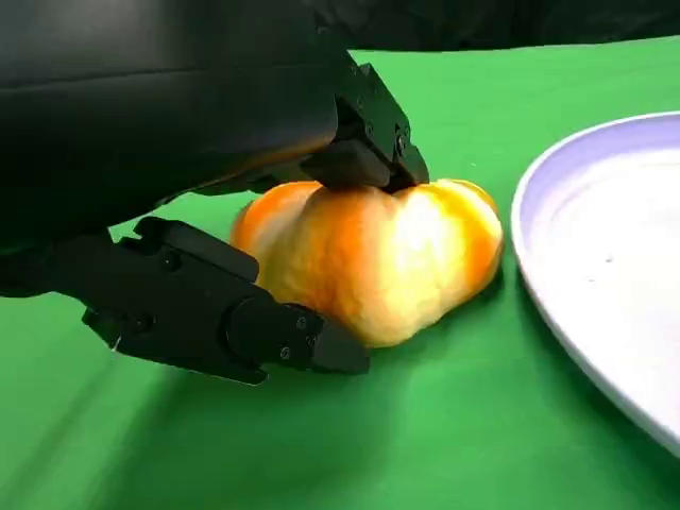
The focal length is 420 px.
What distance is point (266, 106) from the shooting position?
7.4cm

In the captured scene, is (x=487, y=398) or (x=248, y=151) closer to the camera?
(x=248, y=151)

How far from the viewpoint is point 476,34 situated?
2.172 ft

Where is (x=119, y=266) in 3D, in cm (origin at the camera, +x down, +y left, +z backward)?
(0.2, 4.1, -7.5)

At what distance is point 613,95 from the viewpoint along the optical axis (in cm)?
26.8

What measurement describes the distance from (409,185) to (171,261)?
0.259ft

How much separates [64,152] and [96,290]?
0.029m

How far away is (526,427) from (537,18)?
2.313 feet

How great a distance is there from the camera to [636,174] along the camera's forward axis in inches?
7.36

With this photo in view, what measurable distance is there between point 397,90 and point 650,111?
0.553ft

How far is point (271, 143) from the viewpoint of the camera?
2.95 inches

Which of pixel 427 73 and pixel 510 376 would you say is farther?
pixel 427 73

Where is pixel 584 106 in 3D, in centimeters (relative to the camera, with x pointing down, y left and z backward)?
(-9.5, -15.1, -26.1)

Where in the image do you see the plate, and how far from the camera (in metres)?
(606, 267), 0.154 metres

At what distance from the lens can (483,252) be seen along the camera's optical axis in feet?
0.454

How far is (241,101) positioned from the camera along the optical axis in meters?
0.069

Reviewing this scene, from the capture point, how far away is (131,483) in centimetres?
12.2

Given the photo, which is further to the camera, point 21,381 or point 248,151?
point 21,381
